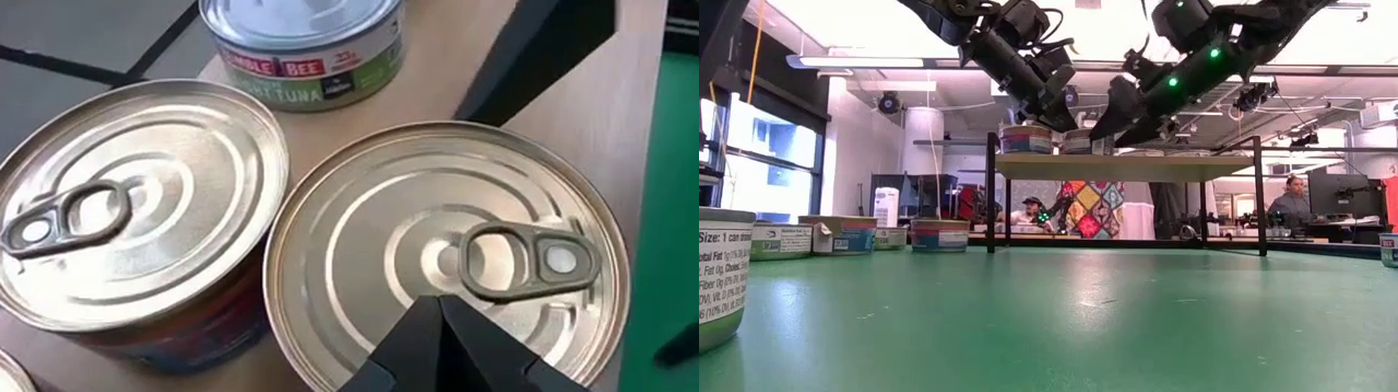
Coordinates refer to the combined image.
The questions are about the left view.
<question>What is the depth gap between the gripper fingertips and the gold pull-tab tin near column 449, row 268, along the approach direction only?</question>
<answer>approximately 2.8 cm</answer>
